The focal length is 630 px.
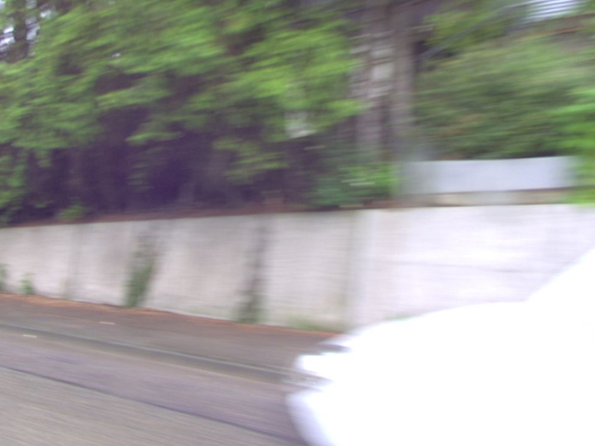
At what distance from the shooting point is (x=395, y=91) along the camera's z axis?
895cm

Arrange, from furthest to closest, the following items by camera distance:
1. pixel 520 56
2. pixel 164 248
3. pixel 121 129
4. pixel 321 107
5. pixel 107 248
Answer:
1. pixel 107 248
2. pixel 164 248
3. pixel 121 129
4. pixel 520 56
5. pixel 321 107

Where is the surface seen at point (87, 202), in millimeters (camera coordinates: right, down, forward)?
(-3677, -346, 10733)

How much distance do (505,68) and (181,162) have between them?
4607 millimetres

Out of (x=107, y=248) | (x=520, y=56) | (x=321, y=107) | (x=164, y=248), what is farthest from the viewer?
(x=107, y=248)

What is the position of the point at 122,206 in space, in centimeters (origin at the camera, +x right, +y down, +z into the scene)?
(-300, -28, 1060)

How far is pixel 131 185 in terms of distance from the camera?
9884 mm

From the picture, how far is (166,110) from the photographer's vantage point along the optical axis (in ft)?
28.0

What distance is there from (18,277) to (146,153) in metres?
3.91

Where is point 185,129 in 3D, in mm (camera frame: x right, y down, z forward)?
(-1505, -1225, 8394)

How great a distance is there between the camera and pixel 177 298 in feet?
30.0

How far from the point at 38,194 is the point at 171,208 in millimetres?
2795

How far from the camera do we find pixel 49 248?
10.8 meters

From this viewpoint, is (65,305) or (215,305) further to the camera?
(65,305)

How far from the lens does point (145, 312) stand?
9197 mm

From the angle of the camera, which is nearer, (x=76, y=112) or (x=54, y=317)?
(x=76, y=112)

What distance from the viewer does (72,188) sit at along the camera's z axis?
10550 mm

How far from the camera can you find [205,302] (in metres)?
8.84

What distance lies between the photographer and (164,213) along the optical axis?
31.8 ft

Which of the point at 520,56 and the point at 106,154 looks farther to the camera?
the point at 106,154

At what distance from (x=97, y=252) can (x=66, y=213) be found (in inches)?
44.6

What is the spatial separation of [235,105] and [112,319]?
12.8ft

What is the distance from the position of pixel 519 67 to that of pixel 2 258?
363 inches
